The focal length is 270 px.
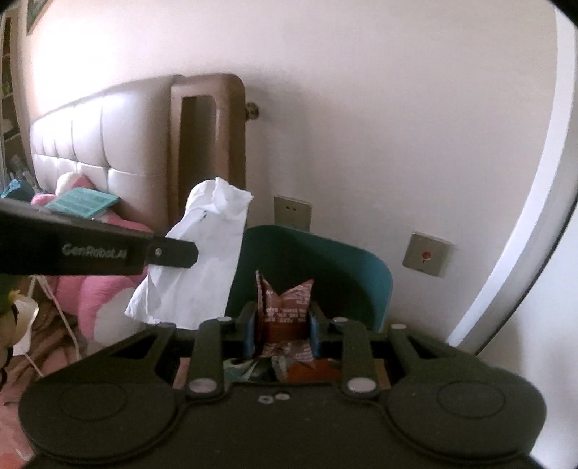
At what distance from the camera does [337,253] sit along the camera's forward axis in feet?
1.167

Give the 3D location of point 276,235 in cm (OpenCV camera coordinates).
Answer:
(-0.6, -0.9, 38.2)

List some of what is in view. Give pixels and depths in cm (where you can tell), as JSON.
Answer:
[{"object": "bin", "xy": [307, 368]}, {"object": "red-brown snack wrapper", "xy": [285, 307], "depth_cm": 11.9}, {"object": "tissue", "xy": [202, 260], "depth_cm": 18.9}]

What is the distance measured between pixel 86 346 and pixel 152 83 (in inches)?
21.92

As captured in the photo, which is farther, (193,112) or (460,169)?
(193,112)

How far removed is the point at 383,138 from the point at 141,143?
1.554 ft

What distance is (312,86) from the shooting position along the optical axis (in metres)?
0.384

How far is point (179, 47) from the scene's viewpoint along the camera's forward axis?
430mm

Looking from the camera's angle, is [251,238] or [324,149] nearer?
[251,238]

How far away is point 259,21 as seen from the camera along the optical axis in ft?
1.134

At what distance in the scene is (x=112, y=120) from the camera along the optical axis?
1.611 ft

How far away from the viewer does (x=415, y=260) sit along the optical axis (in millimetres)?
458

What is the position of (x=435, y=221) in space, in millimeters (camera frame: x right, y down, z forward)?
(269, -34, 402)

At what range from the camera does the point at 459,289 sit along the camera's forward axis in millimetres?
435

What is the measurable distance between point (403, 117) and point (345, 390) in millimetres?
409

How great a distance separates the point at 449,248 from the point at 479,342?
21.5cm

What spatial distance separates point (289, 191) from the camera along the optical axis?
1.704 feet

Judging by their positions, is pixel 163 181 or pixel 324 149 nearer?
pixel 324 149
